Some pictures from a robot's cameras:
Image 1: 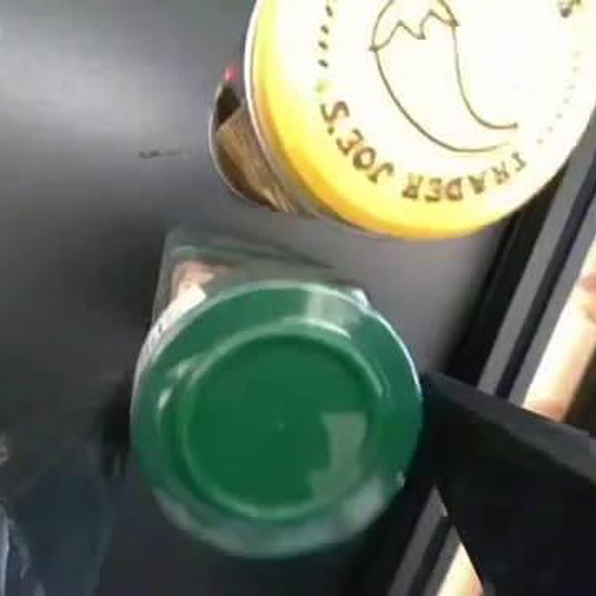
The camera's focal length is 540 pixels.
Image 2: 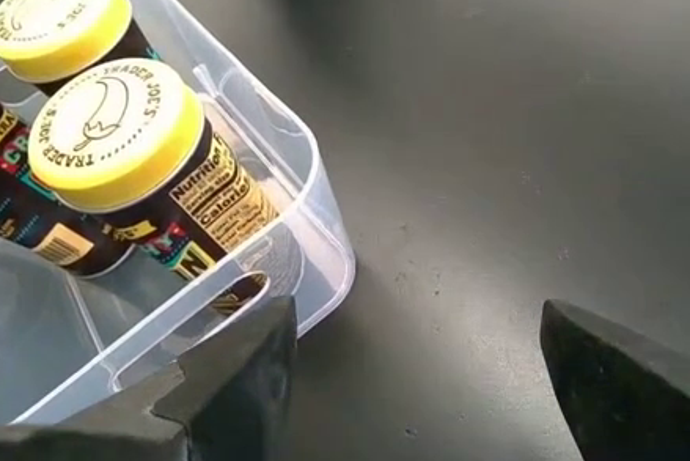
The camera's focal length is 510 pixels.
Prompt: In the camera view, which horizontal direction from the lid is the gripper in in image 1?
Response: Left.

